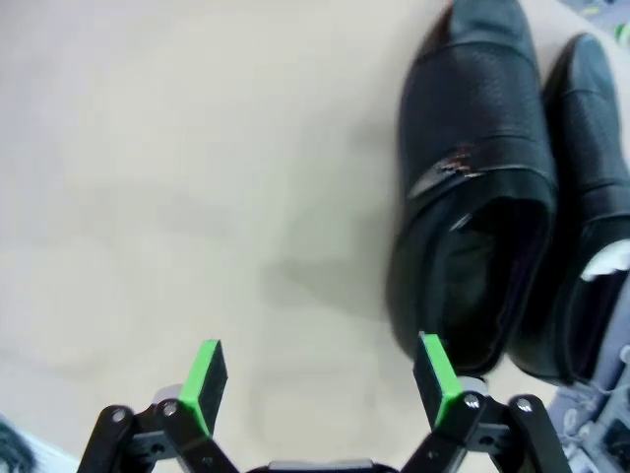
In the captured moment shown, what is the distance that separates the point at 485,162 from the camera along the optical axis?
15.8cm

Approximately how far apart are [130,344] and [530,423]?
295 millimetres

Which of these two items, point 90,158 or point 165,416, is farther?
point 90,158

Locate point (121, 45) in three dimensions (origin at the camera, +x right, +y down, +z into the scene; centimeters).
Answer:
(-14.8, -15.1, 21.5)

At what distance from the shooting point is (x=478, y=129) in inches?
6.66

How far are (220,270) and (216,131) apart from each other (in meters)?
0.10

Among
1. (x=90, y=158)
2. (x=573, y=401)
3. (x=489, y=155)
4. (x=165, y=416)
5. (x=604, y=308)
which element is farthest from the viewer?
(x=573, y=401)

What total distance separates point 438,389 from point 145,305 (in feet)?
0.79

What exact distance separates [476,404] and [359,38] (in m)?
0.23

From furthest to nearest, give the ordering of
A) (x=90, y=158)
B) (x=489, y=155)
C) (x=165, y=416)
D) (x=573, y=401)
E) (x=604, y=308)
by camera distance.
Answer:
1. (x=573, y=401)
2. (x=90, y=158)
3. (x=604, y=308)
4. (x=489, y=155)
5. (x=165, y=416)

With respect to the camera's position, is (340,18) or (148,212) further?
(148,212)

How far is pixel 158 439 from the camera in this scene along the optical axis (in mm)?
84

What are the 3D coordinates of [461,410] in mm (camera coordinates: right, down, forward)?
(40, 46, 85)

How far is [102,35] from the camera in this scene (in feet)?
0.69

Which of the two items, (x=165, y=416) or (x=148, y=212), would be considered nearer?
(x=165, y=416)

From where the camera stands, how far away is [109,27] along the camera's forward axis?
0.690 feet

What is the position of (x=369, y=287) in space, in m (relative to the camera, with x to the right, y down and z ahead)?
(0.040, 0.032, 0.259)

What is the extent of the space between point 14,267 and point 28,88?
16.8 centimetres

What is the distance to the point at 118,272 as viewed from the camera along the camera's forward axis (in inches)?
10.07

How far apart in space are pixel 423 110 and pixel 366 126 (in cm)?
4.5

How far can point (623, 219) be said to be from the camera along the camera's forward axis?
0.16 meters

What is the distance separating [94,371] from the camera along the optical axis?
278 millimetres

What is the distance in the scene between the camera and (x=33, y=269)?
0.26 metres
